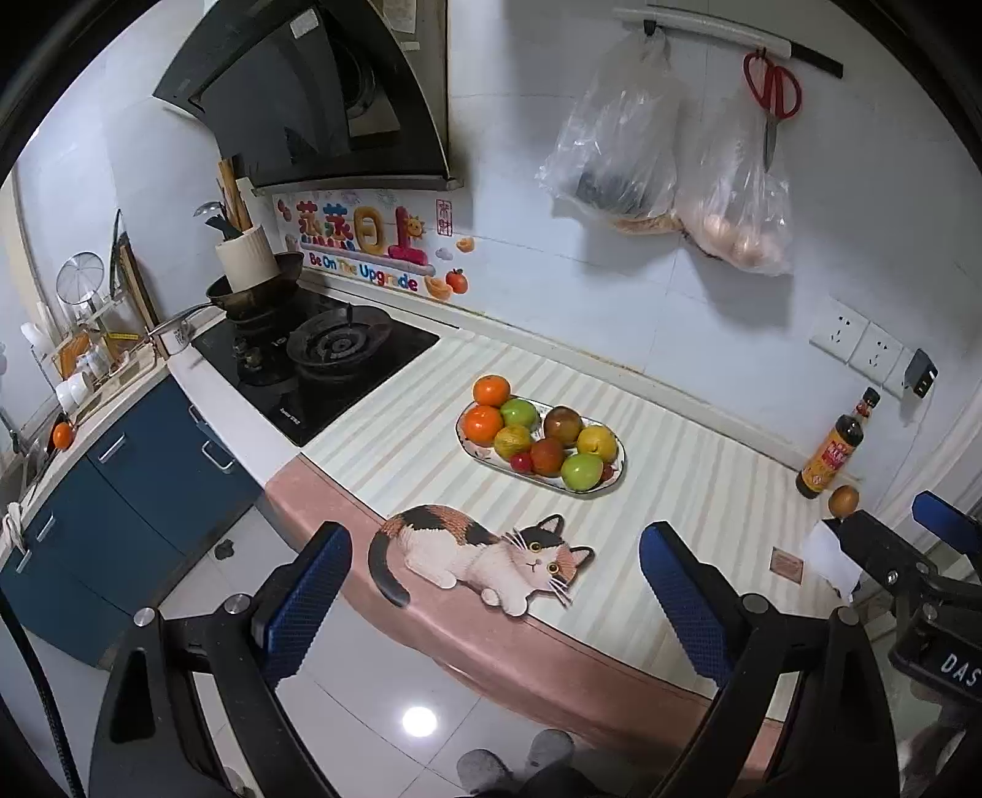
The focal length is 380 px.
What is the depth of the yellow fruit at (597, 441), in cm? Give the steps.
Physical size ≈ 6.3 cm
Edges: (579, 435), (618, 449)
Size in the image = √((618 - 579)² + (449 - 435)²) = 41 px
Distance from the camera = focal length · physical size / size in the image = 380 · 6.3 / 41 = 58.4 cm
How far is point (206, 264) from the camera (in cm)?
87.8
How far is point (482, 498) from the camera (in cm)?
54.6
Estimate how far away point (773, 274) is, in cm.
37.4
